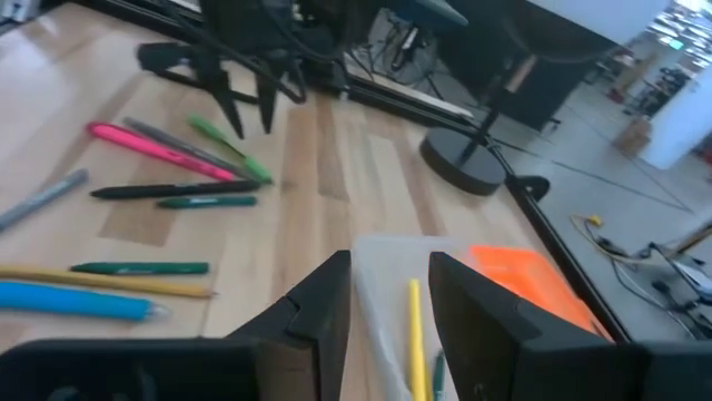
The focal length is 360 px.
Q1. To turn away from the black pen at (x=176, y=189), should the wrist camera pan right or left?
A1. Right.

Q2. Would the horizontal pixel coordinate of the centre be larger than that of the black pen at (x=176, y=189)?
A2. Yes.

